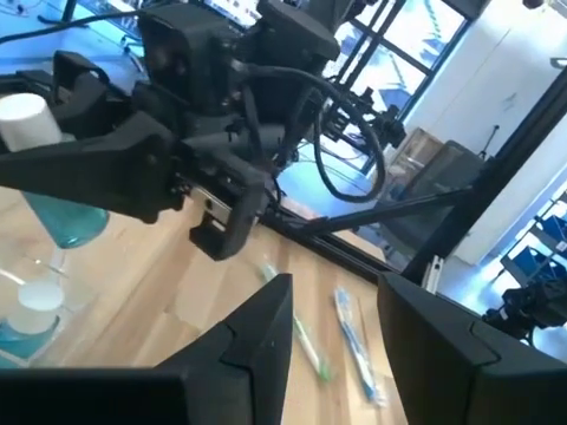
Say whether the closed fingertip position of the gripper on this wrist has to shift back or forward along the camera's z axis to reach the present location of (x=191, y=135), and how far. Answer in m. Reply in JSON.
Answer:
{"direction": "forward", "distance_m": 0.125}

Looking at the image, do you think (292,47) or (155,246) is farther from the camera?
(155,246)

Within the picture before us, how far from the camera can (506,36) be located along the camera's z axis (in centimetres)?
377.5

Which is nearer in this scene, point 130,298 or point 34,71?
point 130,298

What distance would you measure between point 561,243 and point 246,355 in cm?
498.8

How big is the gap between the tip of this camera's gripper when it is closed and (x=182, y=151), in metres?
0.144

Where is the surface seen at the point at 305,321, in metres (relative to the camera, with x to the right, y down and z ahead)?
(0.029, 0.142, 0.494)

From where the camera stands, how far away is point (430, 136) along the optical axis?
13.464 feet

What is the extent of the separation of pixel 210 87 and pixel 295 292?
1.200 ft

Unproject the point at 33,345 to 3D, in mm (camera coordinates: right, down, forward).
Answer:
(-137, 73, 216)

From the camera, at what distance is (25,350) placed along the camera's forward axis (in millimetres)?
214

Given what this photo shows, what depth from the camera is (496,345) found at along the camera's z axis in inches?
2.46

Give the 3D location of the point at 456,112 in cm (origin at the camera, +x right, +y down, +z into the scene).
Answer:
(189.7, -109.4, 409.0)

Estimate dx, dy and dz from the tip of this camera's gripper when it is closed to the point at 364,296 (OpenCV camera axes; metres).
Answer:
(0.120, 0.122, 0.527)

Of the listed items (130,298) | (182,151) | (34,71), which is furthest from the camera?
(34,71)

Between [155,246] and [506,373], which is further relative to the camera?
[155,246]

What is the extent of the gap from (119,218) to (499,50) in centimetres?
446.9

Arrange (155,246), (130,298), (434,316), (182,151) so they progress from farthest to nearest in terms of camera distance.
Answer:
(155,246) > (130,298) > (182,151) > (434,316)

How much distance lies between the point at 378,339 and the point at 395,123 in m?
1.499

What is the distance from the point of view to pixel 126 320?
0.356 m

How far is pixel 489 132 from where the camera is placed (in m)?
4.096

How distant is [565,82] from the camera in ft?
1.779

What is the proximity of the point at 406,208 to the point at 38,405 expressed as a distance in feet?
2.103

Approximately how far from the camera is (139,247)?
1.481 ft

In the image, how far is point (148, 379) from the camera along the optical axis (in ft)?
0.114

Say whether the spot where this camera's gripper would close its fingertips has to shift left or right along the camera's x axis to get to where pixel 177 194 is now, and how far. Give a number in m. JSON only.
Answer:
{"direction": "left", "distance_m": 0.077}

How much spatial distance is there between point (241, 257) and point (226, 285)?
76 mm
